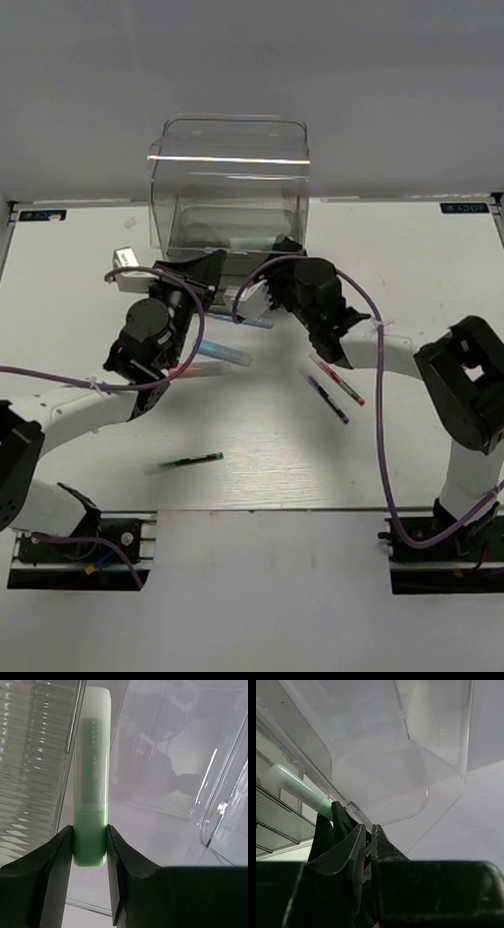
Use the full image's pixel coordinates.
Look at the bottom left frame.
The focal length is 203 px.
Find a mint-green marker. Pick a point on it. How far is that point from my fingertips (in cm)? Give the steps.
Where the fingertips would meet: pixel (89, 829), depth ~ 14.9 cm
Mint-green marker: pixel (91, 783), depth ~ 13.2 cm
Ahead = object depth - fingertip depth = 13.2 - 14.9 = -1.7 cm
Right of the fingertips ~ 0.2 cm
Down from the fingertips ~ -3.2 cm
Distance = sqrt(ahead**2 + right**2 + down**2) = sqrt((-1.7)**2 + 0.2**2 + (-3.2)**2) = 3.6 cm
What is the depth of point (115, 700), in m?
0.253
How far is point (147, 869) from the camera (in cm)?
7.2
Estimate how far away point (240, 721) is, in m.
0.234
